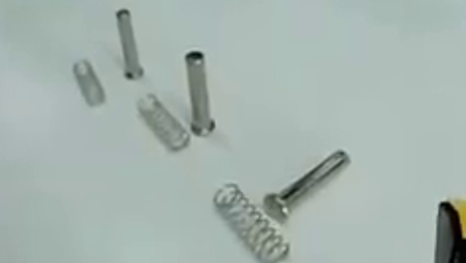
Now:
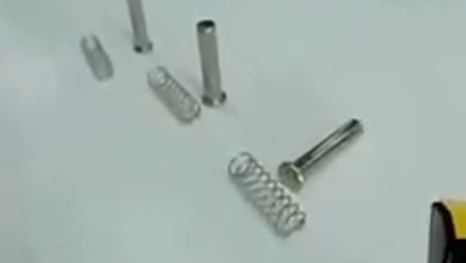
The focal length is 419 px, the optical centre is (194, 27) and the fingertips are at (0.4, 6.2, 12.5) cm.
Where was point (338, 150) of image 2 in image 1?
[324, 181]
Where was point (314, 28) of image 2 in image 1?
[305, 56]
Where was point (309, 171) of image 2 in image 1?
[294, 202]
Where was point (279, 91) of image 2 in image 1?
[267, 121]
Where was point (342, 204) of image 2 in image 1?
[328, 235]
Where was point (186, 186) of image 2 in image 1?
[173, 217]
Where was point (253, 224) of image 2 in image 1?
[238, 255]
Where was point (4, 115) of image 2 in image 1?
out of view
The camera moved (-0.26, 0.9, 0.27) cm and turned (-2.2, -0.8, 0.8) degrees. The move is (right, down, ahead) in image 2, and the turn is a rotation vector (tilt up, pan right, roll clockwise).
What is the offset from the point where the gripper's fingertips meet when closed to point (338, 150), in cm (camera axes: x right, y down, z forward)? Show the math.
In image 1: (324, 181)
Lens distortion: too large to triangulate
Depth: about 22.0 cm
Right of the camera: about 8.1 cm
Down from the camera: about 6.9 cm
From the fingertips = (right, down, depth) - fingertips = (8.1, 6.9, 22.0) - (0.4, 6.2, 12.5) = (7.7, 0.7, 9.5) cm
Would closing now pinch that exact spot? no
